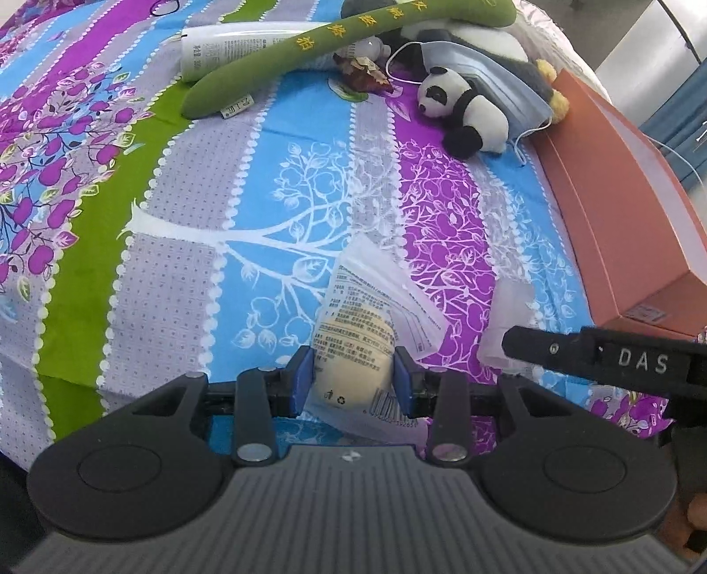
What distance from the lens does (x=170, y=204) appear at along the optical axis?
0.602 ft

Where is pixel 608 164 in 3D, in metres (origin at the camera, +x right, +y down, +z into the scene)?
(0.274, -0.122, 0.262)

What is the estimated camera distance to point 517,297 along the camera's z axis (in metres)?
0.232

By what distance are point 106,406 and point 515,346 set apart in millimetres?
218

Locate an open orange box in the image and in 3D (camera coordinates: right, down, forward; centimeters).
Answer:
(619, 198), at (26.8, -8.0, 24.8)

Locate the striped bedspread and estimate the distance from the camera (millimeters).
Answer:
(309, 186), 231 millimeters

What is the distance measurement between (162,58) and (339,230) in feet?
0.928

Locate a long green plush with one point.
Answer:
(318, 48)

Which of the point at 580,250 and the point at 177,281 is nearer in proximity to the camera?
the point at 177,281

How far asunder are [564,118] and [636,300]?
25.4 cm

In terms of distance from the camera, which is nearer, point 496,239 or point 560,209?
point 496,239

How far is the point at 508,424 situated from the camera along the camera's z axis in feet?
0.238

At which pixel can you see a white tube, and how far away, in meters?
[233, 44], 0.236 meters

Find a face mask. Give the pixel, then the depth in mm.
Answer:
[486,84], 291 mm

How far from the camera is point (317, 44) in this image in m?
0.248

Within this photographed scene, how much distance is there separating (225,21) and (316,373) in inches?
16.73

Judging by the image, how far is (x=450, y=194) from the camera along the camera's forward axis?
0.269 metres

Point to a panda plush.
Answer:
[464, 110]

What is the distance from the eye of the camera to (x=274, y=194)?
0.217 metres

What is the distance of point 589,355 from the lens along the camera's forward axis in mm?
108

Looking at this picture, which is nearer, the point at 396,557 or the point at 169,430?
the point at 396,557

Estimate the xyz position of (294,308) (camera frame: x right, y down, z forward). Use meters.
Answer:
(-0.033, 0.017, 0.183)

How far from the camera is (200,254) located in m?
0.178
